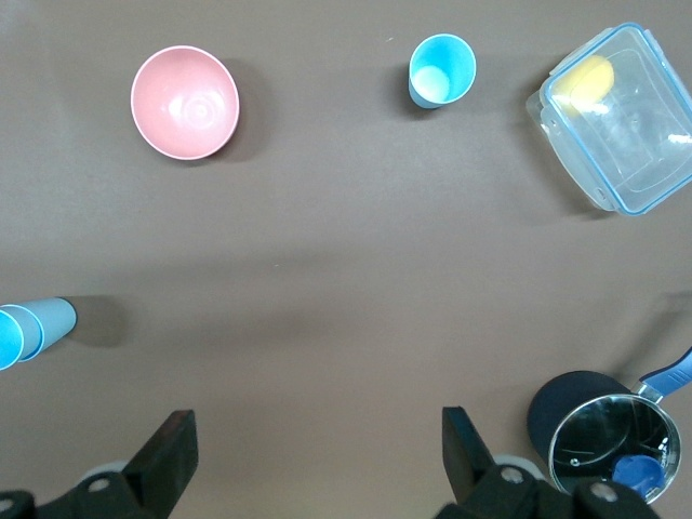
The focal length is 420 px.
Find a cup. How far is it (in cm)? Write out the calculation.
Pixel: (443, 62)
Edge pixels: (442, 34), (442, 105)
Size in the image = 105 - 34 = 71 px
Physical size ≈ 9.2 cm
Depth = focal length × physical size / size in the image = 420 × 9.2 / 71 = 54.4 cm
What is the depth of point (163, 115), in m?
0.540
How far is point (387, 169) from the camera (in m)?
0.571
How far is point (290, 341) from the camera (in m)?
0.612
